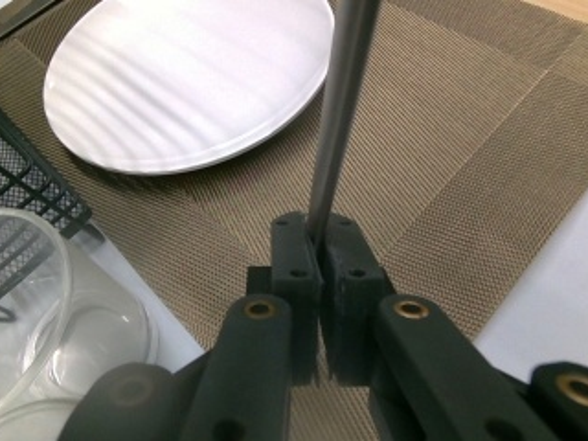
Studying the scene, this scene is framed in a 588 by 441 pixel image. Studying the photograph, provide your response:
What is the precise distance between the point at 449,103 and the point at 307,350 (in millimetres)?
206

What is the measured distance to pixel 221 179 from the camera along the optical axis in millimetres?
233

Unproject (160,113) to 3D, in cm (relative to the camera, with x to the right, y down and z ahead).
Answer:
(-8.7, -7.0, 25.5)

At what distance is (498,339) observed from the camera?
0.586ft

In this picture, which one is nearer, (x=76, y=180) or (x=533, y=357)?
(x=533, y=357)

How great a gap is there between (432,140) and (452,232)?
58 mm

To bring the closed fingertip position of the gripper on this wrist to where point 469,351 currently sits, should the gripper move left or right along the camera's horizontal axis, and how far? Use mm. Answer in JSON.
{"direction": "right", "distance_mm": 24}

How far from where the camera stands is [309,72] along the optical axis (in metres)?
0.250

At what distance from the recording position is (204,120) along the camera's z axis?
0.247 meters

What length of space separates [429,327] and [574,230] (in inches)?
6.78

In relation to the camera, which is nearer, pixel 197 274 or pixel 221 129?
pixel 197 274

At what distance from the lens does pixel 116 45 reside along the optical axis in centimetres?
29.0

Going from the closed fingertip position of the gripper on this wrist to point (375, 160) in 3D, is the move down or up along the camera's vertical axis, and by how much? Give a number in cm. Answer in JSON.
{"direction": "up", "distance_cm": 4.2}

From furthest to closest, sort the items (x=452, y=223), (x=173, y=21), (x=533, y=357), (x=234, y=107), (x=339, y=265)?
1. (x=173, y=21)
2. (x=234, y=107)
3. (x=452, y=223)
4. (x=533, y=357)
5. (x=339, y=265)

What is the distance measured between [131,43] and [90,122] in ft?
0.256

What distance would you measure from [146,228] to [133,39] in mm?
161

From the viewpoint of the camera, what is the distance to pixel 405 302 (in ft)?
0.248

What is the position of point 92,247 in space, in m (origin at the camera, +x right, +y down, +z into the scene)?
(-0.115, 0.015, 0.222)

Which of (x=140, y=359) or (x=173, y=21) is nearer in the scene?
(x=140, y=359)

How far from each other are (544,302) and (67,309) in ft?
0.637

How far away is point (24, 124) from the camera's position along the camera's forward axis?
0.903 ft

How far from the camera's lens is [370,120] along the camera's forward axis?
24.2 cm

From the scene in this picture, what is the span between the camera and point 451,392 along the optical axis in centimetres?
5.4

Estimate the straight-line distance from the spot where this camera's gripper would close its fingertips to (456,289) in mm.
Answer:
109

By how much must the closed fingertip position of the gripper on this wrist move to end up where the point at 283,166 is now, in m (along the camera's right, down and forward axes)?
(-0.009, -0.040, 0.121)

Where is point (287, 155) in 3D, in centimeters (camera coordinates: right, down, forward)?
(-0.4, -3.9, 23.6)

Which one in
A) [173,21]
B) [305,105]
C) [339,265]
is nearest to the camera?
[339,265]
